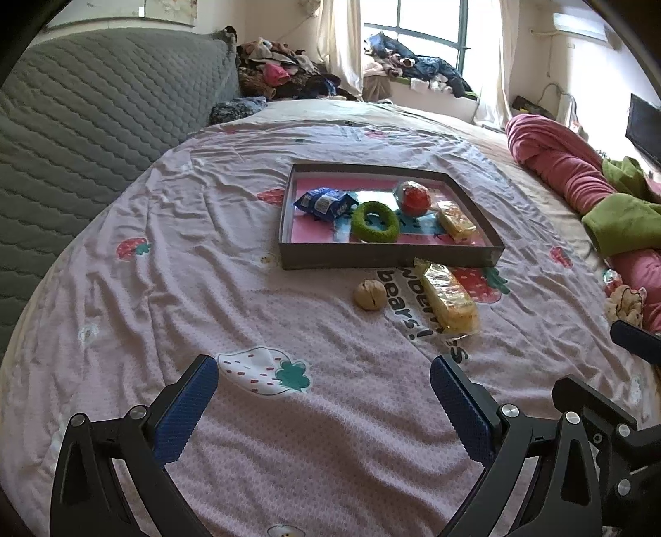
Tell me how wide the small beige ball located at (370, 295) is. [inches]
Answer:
1.3 inches
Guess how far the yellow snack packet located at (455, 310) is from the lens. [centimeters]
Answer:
21.9 centimeters
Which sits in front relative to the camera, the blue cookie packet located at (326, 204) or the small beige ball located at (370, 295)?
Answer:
the small beige ball
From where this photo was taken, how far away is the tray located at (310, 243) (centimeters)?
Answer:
27.6 centimeters
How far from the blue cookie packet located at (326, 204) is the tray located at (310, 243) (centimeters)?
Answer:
9.3 centimeters
